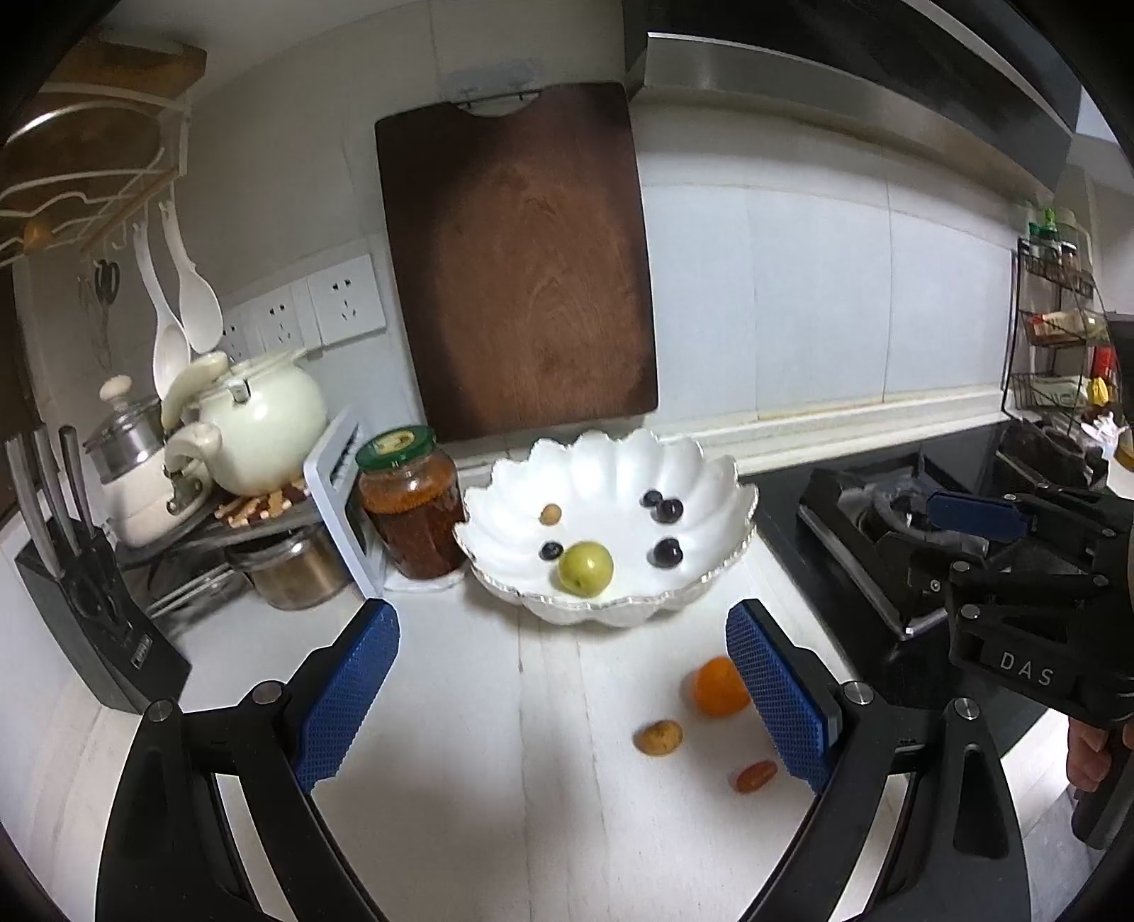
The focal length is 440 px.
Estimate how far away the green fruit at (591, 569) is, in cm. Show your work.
Real size ≈ 4.8 cm
Endpoints: (558, 569), (613, 569)
Size in pixels = 613 - 558 = 55 px
Distance from the camera = focal length · real size / size in pixels = 440 · 4.8 / 55 = 38.4 cm
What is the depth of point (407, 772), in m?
0.255
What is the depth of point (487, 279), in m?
0.417
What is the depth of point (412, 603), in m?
0.417
